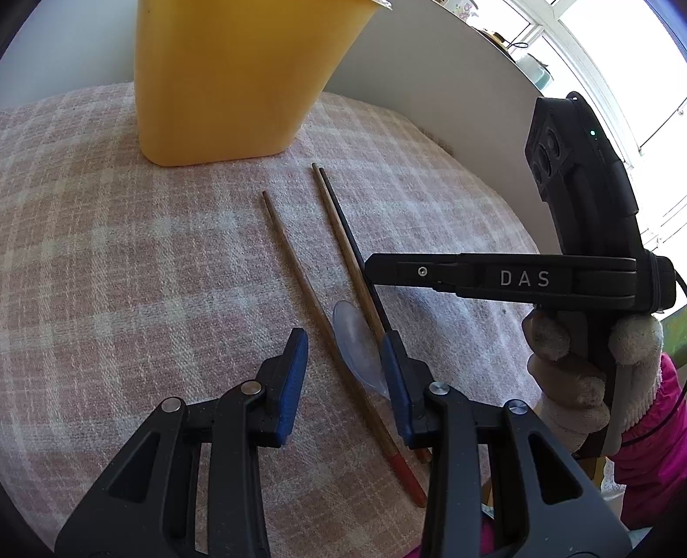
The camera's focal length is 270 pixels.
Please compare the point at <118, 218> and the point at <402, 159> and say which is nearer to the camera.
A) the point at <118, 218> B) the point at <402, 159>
A
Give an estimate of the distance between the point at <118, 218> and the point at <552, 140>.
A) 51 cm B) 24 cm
B
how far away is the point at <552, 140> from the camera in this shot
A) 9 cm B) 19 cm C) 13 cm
A
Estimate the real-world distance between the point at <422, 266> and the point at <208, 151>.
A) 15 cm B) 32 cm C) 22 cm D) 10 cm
A
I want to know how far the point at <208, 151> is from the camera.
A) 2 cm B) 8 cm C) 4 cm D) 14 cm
D
